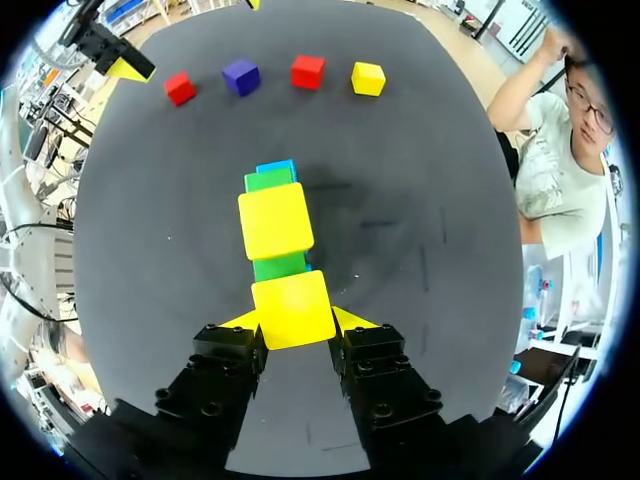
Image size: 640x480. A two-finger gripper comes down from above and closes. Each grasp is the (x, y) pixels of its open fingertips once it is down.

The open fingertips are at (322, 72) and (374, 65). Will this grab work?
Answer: No

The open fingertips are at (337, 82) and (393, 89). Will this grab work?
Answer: Yes

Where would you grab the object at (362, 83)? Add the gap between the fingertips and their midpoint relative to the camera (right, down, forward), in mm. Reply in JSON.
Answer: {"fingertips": [[344, 79], [386, 86]], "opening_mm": 53, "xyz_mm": [69, -178, 196]}

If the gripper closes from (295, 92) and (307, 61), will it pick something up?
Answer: Yes

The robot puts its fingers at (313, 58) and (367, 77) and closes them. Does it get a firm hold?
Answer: No

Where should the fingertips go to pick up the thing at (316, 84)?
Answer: [[285, 73], [331, 81]]

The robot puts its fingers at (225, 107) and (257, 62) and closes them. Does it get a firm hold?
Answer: Yes

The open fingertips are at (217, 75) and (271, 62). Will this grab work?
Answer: No

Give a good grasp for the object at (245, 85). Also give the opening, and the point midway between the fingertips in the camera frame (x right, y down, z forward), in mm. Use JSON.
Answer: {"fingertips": [[224, 93], [259, 71]], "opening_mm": 52, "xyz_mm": [-76, -178, 192]}

